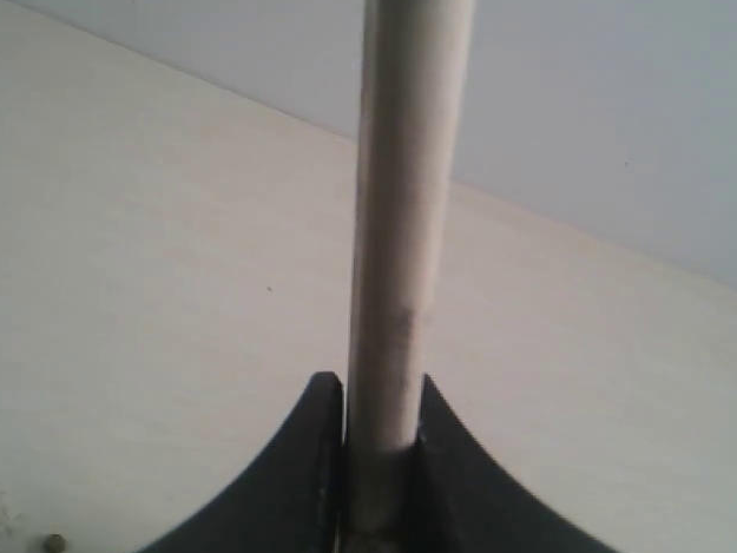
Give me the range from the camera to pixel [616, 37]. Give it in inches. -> It's roughly 18.1 inches from the lens.
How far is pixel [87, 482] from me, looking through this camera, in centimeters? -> I'd estimate 24.4 centimeters.
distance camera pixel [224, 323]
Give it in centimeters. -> It's about 33.1 centimeters away.
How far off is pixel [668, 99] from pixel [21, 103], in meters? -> 0.505 meters or so.
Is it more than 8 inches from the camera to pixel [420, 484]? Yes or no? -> No
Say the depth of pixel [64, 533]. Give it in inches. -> About 9.0 inches from the camera.
